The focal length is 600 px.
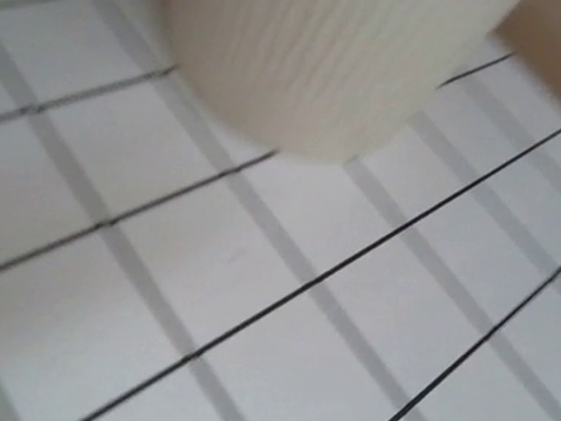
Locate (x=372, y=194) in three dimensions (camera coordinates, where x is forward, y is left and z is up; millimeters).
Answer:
(468, -72, 12)

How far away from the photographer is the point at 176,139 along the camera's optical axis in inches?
16.88

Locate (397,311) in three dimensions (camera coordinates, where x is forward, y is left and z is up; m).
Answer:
(0.415, -0.082, -0.071)

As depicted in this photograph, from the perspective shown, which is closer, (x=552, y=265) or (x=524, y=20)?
(x=552, y=265)

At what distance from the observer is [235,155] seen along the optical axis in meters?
0.44

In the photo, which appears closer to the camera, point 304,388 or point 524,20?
point 304,388

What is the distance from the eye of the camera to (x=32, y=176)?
373 millimetres

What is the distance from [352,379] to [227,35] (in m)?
0.23

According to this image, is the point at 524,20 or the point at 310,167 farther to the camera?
the point at 524,20

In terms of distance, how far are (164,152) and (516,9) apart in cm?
48.5

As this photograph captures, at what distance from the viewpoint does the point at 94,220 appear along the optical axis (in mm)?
371

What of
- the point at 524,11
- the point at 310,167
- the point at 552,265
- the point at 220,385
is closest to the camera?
the point at 220,385

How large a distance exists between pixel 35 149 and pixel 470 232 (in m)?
0.33

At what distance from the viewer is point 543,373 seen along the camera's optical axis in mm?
430

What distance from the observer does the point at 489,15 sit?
346 mm

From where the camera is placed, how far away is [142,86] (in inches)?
17.51

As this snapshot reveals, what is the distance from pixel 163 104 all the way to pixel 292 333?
194 mm

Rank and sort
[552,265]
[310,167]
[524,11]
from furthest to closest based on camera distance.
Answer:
[524,11]
[552,265]
[310,167]

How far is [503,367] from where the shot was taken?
1.381 feet

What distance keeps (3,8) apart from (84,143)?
13.4 centimetres

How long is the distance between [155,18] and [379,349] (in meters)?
0.32

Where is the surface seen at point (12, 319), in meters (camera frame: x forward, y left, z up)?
(0.322, 0.146, -0.060)

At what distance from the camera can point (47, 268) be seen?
34.4cm
